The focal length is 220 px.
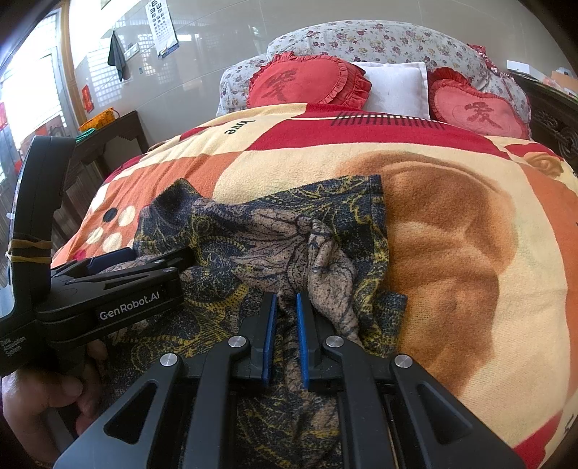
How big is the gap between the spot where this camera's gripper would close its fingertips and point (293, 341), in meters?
0.030

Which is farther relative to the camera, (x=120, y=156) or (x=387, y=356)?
(x=120, y=156)

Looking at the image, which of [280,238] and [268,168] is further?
[268,168]

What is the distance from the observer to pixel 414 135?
0.190 metres

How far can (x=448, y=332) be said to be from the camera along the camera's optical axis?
0.083 m

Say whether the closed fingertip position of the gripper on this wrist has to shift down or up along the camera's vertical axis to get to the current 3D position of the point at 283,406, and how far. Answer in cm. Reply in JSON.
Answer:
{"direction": "down", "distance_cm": 3.2}

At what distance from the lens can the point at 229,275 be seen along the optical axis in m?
0.127

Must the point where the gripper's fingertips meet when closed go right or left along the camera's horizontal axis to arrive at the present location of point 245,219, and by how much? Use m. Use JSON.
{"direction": "left", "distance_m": 0.028}

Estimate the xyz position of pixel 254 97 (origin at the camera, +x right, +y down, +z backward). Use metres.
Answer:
(-0.112, -0.467, -0.603)

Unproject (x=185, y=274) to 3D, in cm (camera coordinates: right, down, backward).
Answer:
(-6.9, 2.1, -13.7)

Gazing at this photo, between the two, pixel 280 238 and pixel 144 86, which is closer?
pixel 280 238

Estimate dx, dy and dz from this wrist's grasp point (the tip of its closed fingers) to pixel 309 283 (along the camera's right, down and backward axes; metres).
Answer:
(0.009, -0.017, 0.024)

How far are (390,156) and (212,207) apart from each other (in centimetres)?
13.6

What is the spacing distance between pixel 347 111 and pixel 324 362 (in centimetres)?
37.4

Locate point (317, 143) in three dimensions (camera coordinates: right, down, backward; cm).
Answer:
(2.8, -9.6, -20.0)

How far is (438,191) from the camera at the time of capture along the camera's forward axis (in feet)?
0.386

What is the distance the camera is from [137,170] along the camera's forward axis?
283 millimetres

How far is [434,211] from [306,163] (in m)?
0.104

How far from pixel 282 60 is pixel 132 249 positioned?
0.757 metres

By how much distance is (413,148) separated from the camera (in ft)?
0.530

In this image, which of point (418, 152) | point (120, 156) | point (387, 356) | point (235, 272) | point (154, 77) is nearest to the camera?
point (387, 356)

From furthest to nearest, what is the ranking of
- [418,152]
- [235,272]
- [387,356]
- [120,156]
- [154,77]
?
[120,156], [154,77], [418,152], [235,272], [387,356]

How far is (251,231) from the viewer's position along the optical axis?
0.447 feet

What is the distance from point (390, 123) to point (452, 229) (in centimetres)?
18.8

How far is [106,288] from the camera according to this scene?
0.272 feet

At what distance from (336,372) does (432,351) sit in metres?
0.057

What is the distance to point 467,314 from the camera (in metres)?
0.084
